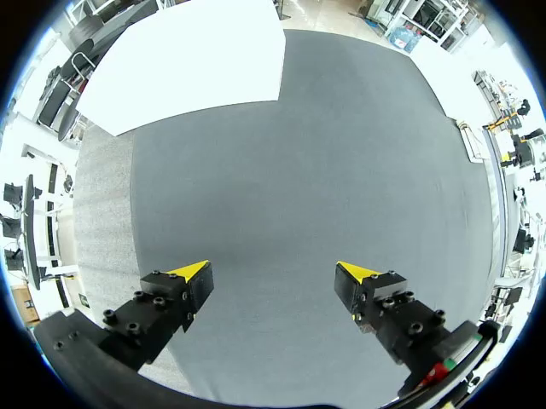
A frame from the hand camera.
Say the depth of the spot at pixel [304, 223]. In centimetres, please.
Estimated at 27.7 centimetres.
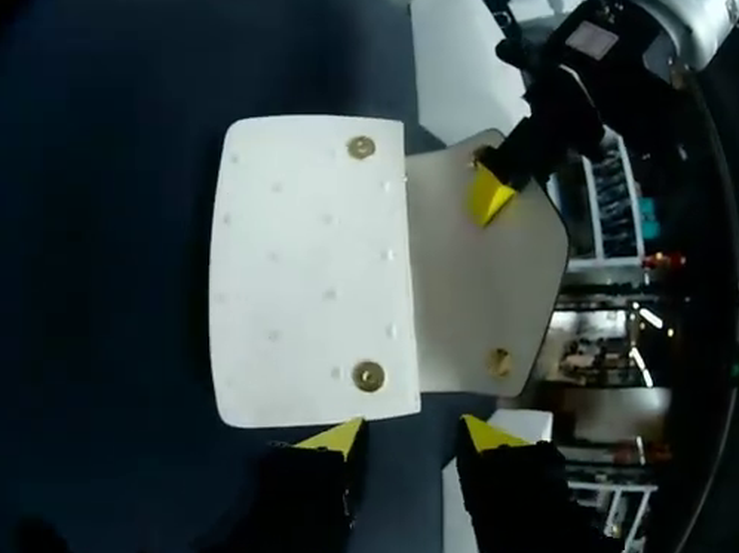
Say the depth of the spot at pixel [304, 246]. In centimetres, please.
Estimated at 18.6 centimetres.
